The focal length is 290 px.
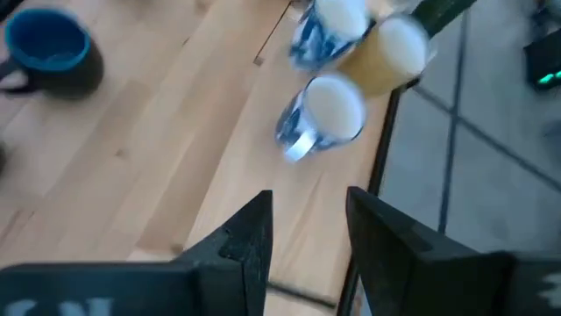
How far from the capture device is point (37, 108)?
42.5 centimetres

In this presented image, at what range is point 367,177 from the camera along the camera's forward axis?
46.3cm

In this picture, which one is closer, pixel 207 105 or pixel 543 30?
pixel 207 105

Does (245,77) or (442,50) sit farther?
(442,50)

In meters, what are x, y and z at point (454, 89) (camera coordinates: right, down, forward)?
(1.444, -0.553, 2.337)

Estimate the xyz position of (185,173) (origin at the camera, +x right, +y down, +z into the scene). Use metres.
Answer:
(-0.164, 0.028, 0.491)

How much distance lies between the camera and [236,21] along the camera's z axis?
2.000 ft

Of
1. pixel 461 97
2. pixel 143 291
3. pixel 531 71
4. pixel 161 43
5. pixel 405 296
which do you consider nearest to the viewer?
pixel 143 291

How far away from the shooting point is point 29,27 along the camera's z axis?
1.188 feet

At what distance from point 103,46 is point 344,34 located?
40.8 centimetres

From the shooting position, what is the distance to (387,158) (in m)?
0.49

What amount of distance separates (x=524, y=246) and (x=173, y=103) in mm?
2784

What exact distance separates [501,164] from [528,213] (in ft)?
1.47

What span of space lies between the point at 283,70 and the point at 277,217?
226mm

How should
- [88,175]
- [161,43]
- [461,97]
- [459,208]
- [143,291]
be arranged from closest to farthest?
[143,291] < [88,175] < [161,43] < [459,208] < [461,97]

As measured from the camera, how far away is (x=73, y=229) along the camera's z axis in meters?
0.41

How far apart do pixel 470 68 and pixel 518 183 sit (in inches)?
41.97

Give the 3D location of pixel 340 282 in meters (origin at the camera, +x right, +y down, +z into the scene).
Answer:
(0.085, 0.176, 0.398)

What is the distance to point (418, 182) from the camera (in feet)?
6.22

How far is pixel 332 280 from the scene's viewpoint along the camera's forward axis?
15.47 inches

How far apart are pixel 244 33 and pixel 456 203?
199.8cm

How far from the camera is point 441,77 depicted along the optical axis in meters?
2.31

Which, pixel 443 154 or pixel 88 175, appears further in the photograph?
pixel 443 154
